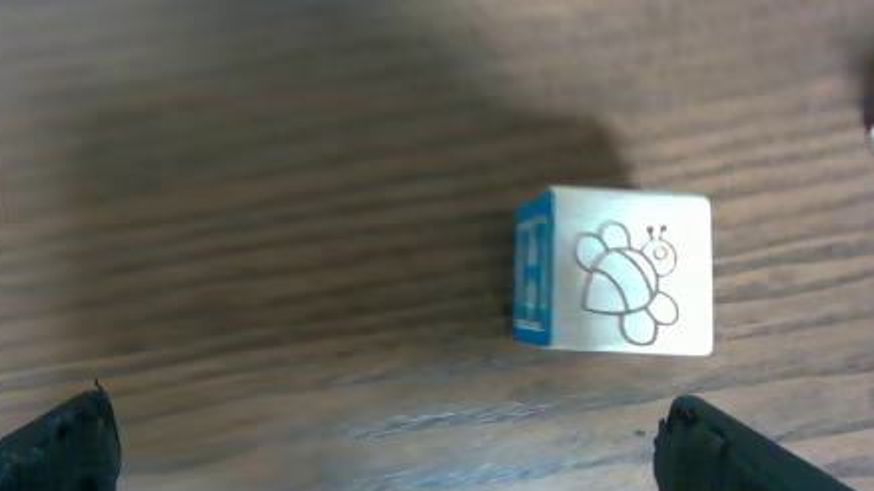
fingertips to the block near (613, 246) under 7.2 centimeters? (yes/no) Yes
